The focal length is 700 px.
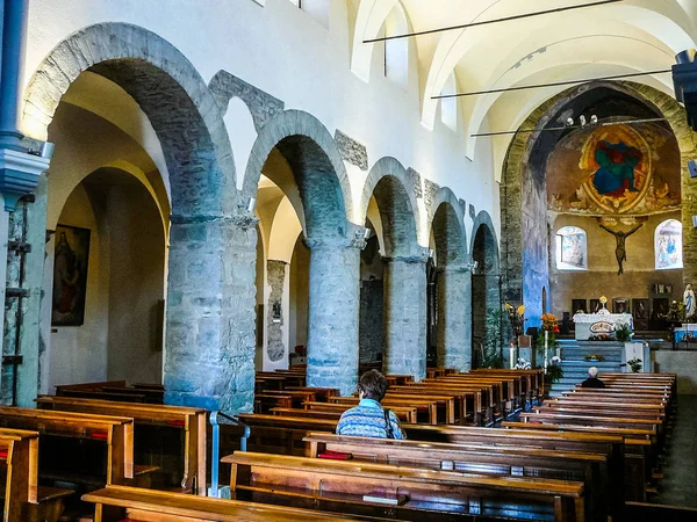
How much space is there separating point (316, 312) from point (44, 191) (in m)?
6.12

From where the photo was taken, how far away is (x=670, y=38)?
1541 cm

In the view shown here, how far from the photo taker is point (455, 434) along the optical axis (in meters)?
5.86

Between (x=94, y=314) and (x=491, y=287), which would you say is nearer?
(x=94, y=314)

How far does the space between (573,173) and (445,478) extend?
28028mm

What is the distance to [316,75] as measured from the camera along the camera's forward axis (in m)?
10.7

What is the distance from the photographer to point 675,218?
94.0ft

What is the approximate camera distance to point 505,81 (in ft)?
59.9

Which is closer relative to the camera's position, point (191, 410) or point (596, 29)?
point (191, 410)

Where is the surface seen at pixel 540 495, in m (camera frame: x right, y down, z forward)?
(0.96, 1.17, 3.49)

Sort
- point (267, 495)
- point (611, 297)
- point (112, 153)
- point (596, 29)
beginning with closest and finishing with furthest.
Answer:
point (267, 495)
point (112, 153)
point (596, 29)
point (611, 297)

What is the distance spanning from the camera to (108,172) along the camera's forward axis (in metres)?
12.9

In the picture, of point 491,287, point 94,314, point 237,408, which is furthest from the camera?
point 491,287

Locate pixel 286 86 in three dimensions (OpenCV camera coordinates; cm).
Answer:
(-87, -245, 979)

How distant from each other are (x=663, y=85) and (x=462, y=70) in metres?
6.10

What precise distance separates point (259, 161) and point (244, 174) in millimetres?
408

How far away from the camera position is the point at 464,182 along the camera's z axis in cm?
1842

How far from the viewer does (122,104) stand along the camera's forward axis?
927cm

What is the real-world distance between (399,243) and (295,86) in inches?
212

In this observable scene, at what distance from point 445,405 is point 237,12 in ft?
18.8

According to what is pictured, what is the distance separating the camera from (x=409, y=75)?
14.5m

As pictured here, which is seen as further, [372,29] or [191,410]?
[372,29]

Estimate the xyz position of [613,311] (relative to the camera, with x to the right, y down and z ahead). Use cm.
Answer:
(1095, 208, 2886)
